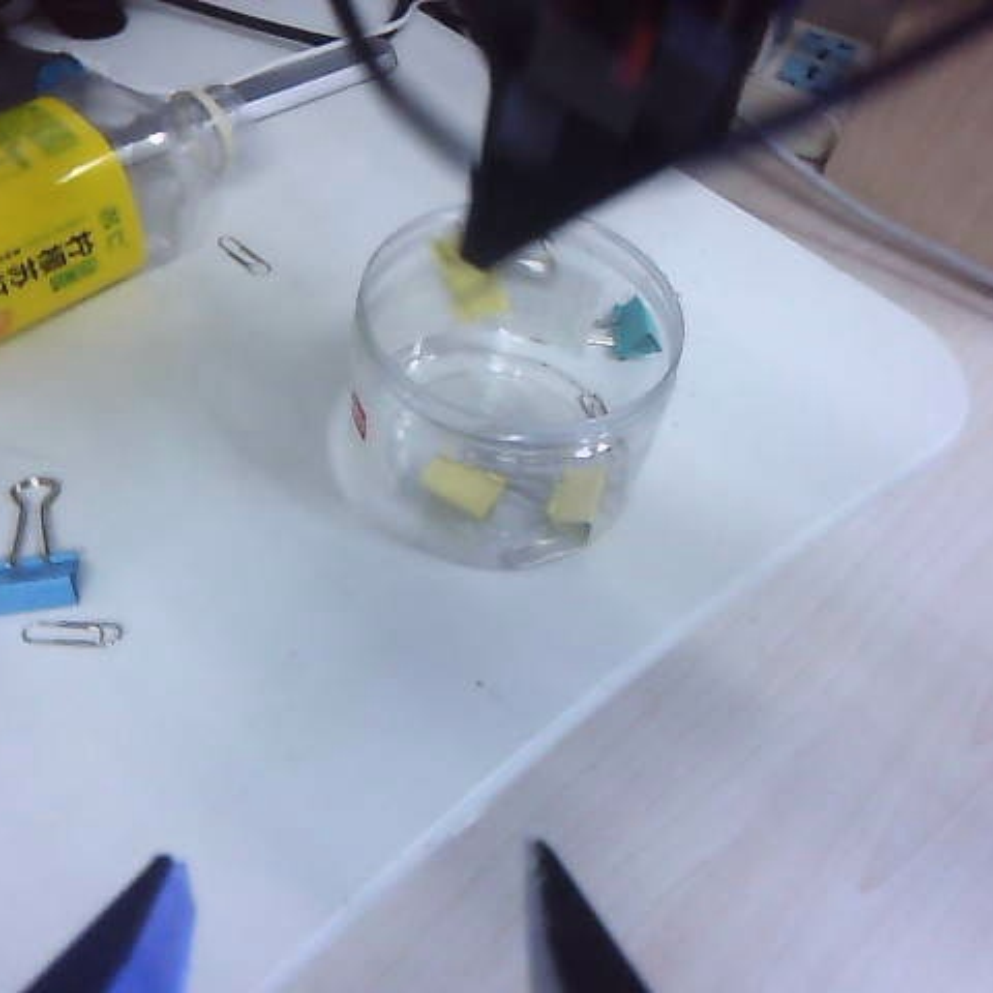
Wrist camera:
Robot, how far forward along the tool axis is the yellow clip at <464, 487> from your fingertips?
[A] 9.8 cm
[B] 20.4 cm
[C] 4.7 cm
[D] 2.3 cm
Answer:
B
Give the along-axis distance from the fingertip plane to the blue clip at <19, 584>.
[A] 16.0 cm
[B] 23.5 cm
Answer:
A
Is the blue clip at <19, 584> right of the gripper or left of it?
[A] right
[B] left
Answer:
B
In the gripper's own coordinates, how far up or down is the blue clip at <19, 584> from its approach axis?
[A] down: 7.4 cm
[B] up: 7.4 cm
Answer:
A
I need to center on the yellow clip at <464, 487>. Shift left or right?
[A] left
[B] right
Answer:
B
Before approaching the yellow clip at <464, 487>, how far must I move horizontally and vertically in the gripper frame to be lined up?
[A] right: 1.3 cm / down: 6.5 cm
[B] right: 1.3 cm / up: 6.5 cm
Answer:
A
